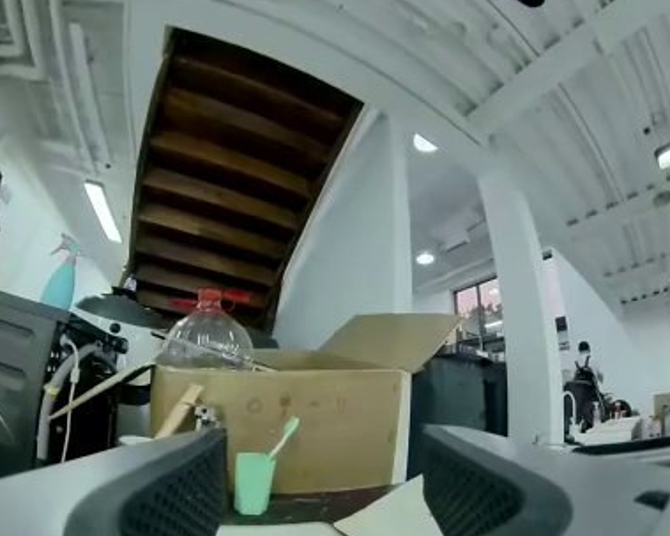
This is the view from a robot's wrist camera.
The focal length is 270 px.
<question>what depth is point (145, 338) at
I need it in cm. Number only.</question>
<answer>110</answer>
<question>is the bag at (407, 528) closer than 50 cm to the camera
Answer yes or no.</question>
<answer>Yes.</answer>
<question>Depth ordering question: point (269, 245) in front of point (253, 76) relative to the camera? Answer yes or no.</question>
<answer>No.</answer>
